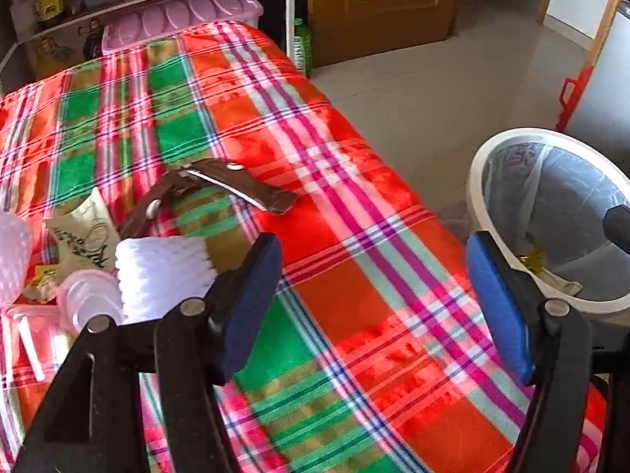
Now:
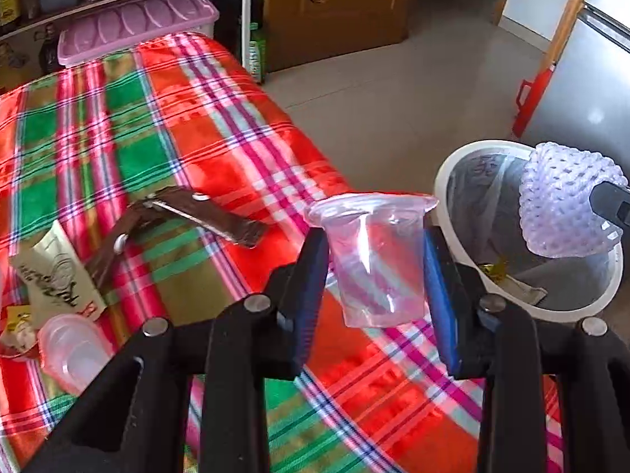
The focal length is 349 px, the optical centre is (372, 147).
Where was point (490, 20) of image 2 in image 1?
[536, 18]
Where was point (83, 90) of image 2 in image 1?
[126, 73]
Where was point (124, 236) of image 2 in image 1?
[157, 202]
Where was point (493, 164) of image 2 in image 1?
[531, 152]
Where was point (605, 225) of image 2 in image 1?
moved
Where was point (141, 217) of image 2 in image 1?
[174, 185]
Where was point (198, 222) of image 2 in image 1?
[231, 191]
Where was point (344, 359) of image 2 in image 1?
[363, 328]
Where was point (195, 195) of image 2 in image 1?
[229, 165]
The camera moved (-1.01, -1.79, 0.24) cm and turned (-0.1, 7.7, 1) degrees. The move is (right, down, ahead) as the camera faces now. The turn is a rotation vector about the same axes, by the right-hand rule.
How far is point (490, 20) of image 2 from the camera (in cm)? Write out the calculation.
In image 1: (536, 18)
Lens distortion: too large to triangulate
Depth ≈ 250.4 cm
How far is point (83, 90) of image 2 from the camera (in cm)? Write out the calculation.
In image 1: (126, 73)
Lens distortion: too large to triangulate
Depth ≈ 28.1 cm
